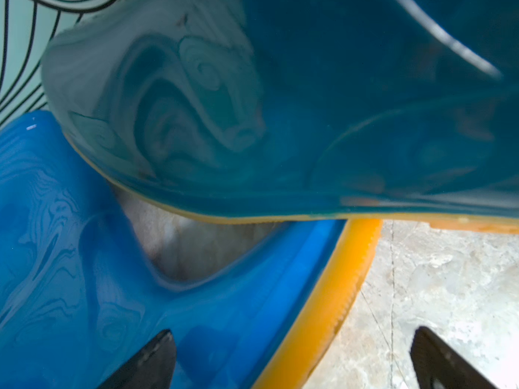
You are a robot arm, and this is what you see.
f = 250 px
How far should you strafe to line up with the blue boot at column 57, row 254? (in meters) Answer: 0.147 meters left
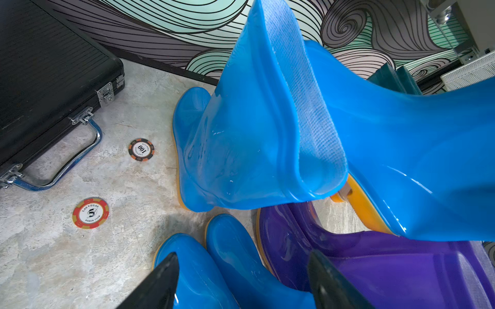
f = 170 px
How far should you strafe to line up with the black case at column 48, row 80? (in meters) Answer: 0.255 meters left
